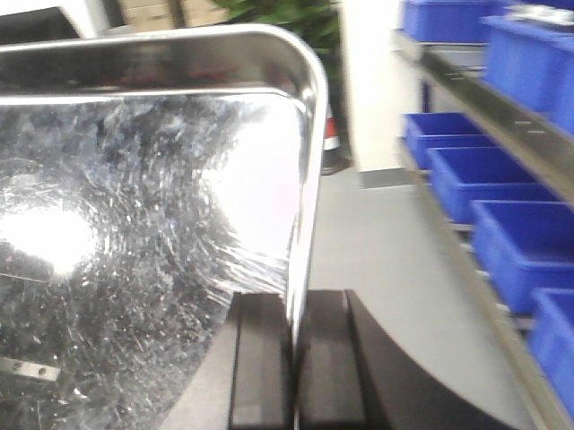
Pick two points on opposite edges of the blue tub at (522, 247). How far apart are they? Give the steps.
Physical span ~ 25.1 cm
Endpoints: (522, 202), (522, 313)
Apparent span = 313 - 202 = 111 px
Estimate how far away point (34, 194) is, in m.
0.206
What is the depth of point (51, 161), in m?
0.211
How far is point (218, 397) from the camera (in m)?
0.078
